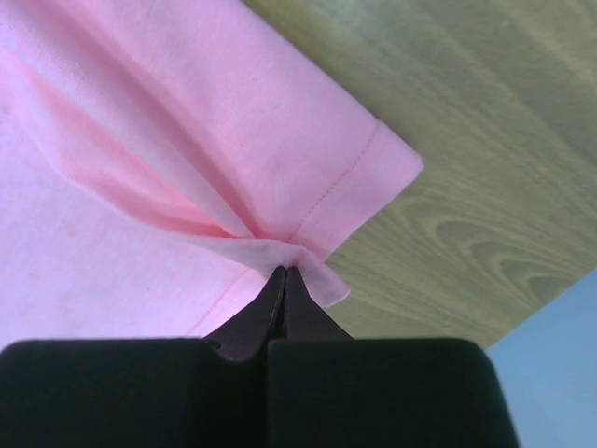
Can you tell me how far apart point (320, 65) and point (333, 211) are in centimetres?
5.8

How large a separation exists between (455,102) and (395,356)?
0.134 meters

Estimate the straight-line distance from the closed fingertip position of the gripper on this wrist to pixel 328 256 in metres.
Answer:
0.036

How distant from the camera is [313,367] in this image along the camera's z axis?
33 millimetres

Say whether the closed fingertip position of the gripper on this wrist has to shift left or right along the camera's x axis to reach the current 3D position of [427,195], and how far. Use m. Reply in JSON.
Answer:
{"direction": "right", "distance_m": 0.062}

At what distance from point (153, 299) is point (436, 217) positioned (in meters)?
0.140

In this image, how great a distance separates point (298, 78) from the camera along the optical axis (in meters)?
0.128

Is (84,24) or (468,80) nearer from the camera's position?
(84,24)

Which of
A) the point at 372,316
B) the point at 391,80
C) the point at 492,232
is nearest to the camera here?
the point at 391,80

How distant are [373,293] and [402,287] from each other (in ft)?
0.052

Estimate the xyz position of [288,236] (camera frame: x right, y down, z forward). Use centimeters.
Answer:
(-0.5, 0.4, 15.9)

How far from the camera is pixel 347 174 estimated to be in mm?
149

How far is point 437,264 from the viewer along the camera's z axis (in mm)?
190

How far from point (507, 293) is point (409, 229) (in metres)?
0.086

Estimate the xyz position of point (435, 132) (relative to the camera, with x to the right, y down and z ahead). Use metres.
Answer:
(0.054, -0.038, 0.148)

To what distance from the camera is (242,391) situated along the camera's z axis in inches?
1.98

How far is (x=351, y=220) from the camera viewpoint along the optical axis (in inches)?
6.38

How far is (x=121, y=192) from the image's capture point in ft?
0.468

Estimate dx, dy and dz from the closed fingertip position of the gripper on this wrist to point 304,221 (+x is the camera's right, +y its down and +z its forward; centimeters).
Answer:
(0.7, -2.1, 0.8)

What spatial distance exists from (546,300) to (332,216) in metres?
0.154

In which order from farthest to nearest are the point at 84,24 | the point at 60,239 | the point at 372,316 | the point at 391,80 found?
the point at 372,316
the point at 60,239
the point at 391,80
the point at 84,24

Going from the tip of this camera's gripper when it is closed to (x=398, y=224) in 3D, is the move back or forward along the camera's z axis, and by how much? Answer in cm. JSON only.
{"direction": "forward", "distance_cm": 2.3}

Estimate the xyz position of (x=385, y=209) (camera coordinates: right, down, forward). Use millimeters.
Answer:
(38, -8, 167)

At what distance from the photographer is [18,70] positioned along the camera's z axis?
0.116 meters

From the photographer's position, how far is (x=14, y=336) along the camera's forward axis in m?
0.183

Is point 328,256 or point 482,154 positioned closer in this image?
point 482,154

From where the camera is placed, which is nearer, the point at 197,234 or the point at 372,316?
the point at 197,234
